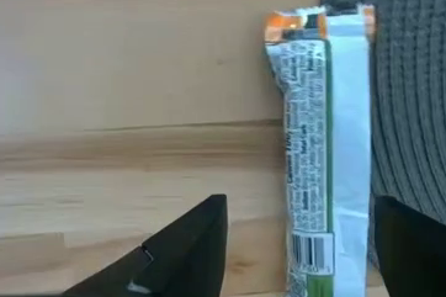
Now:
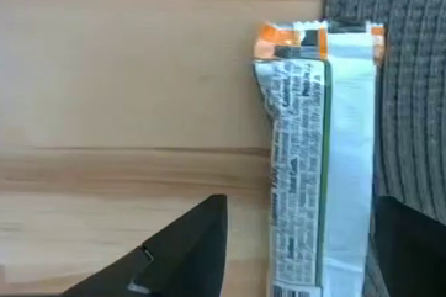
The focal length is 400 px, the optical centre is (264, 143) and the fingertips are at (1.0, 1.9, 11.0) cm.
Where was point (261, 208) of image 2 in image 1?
[278, 170]
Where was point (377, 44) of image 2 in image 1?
[369, 23]
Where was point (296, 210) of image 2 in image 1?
[308, 167]
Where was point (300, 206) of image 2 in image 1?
[310, 164]
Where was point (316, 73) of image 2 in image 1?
[317, 50]
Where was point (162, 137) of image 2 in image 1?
[190, 114]
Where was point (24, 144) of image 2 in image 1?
[73, 128]
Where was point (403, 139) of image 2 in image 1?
[397, 104]
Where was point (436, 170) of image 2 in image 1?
[429, 130]
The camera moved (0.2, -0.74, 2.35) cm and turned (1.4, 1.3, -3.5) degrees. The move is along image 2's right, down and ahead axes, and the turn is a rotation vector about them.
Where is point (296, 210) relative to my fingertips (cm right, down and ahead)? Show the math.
Match in image 1: (308, 167)
Lens distortion: small
Without the rotation = (308, 167) rotated by (-1.4, -1.3, 3.5) degrees = (297, 179)
Disparity in y = 179 − 210 = -31 px
Pixels from centre = 179 − 143 = 36 px
Depth = (focal length × move down − pixels from centre × move ahead) ÷ disparity = (400 × (-0.74) − 36 × 2.35) ÷ (-31) = (-296 − 84.6) ÷ (-31) = -380.6 ÷ (-31) = 12.3 cm
Right of the camera = (x − centre x) × depth ÷ focal length = (296 − 264) × 12.3 ÷ 400 = 1.0 cm
Down from the camera = (y − centre y) × depth ÷ focal length = (210 − 143) × 12.3 ÷ 400 = 2.1 cm
Offset = (right, down, depth) − fingertips = (1.0, 2.1, 12.3) − (1.0, 1.9, 11.0) = (0.0, 0.2, 1.3) cm
Between the fingers? maybe
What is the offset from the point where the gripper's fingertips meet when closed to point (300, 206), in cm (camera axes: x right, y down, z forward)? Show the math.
Match in image 1: (310, 164)
Lens distortion: small
Without the rotation = (310, 164) rotated by (-1.4, -1.3, 3.5) degrees = (299, 176)
Disparity in y = 176 − 206 = -30 px
Pixels from centre = 176 − 143 = 33 px
Depth = (focal length × move down − pixels from centre × move ahead) ÷ disparity = (400 × (-0.74) − 33 × 2.35) ÷ (-30) = (-296 − 77.55) ÷ (-30) = -373.55 ÷ (-30) = 12.5 cm
Right of the camera = (x − centre x) × depth ÷ focal length = (300 − 264) × 12.5 ÷ 400 = 1.1 cm
Down from the camera = (y − centre y) × depth ÷ focal length = (206 − 143) × 12.5 ÷ 400 = 2.0 cm
Offset = (right, down, depth) − fingertips = (1.1, 2.0, 12.5) − (1.0, 1.9, 11.0) = (0.1, 0.1, 1.5) cm
Between the fingers? maybe
